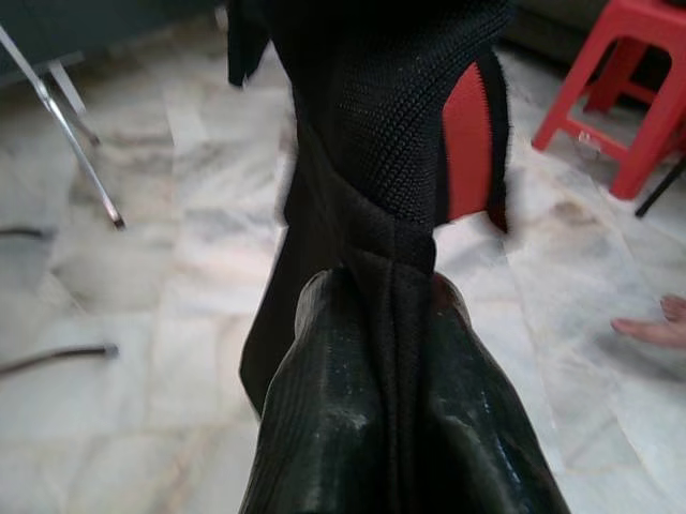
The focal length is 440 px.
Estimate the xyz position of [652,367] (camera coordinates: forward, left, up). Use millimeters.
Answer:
(921, -645, -236)

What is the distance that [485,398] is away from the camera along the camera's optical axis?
5.7 cm

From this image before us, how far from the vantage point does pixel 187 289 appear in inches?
41.14

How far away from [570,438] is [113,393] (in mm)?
926

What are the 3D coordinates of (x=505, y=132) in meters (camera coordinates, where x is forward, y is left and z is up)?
(0.115, -0.041, 0.033)

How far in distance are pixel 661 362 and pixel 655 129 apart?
57.4 centimetres

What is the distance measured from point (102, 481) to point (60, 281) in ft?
1.69

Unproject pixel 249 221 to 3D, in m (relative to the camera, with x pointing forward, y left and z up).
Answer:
(1.179, 0.270, 0.097)

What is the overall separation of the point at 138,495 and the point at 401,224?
0.93 metres

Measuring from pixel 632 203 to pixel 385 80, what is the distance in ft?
4.57

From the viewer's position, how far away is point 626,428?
854mm

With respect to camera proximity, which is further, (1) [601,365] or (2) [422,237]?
(1) [601,365]

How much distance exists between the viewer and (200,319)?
3.260 feet

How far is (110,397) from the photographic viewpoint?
890mm

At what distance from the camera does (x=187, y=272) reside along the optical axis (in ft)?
3.54

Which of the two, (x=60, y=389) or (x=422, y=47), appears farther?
(x=60, y=389)

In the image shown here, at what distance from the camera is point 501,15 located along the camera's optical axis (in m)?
0.07

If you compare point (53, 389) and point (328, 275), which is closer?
point (328, 275)

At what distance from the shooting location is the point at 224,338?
96.2cm

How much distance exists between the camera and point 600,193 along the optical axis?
1.24 m

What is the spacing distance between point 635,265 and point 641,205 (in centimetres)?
23.0
